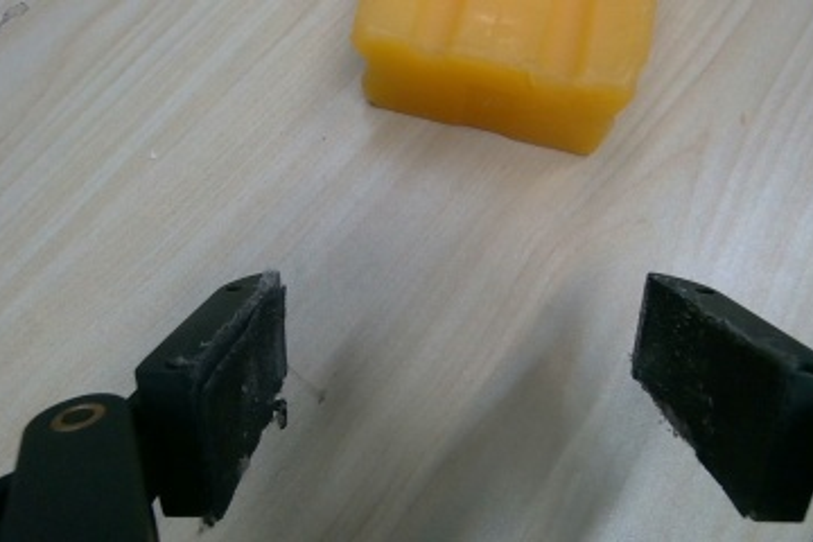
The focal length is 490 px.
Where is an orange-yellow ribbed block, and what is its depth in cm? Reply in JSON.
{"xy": [518, 68], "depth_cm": 11.5}
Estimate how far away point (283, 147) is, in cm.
14.3
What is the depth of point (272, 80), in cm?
14.9
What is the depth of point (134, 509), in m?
0.049
